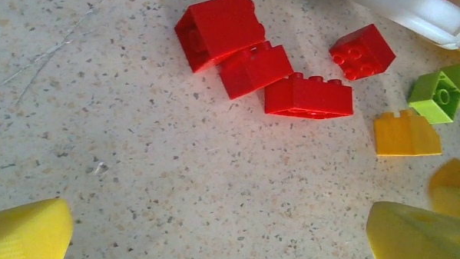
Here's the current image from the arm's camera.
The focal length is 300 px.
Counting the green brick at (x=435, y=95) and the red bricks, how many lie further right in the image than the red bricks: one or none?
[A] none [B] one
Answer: B
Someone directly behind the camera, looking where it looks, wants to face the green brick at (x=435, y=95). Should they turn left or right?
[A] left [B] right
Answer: B
